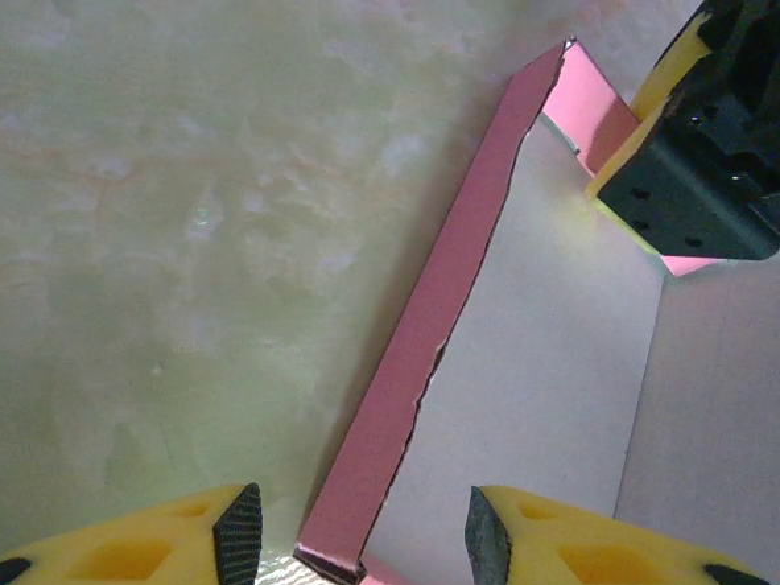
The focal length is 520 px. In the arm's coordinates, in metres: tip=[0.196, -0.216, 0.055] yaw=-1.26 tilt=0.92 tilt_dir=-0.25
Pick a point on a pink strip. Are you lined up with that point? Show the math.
Pink strip: at (335, 531)
Spot straight below the gripper: (266, 466)
Gap right in the image: about 0.014 m
Gap up in the image: about -0.015 m
Image right, in the arm's axes = (cos(yaw), sin(yaw)) = (cos(-1.26), sin(-1.26)) = (0.306, -0.952)
Image up, in the arm's axes = (-sin(yaw), cos(yaw)) = (0.952, 0.306)
Move = gap right * image right + gap up * image up = 0.014 * (0.306, -0.952) + (-0.015) * (0.952, 0.306) = (-0.010, -0.018) m
Target = tip + move = (0.196, -0.216) + (-0.010, -0.018) = (0.186, -0.234) m
Distance to move = sqrt((-0.010)^2 + (-0.018)^2) = 0.021 m
Lined up (within 0.02 m)? 0.021 >= 0.02, so no
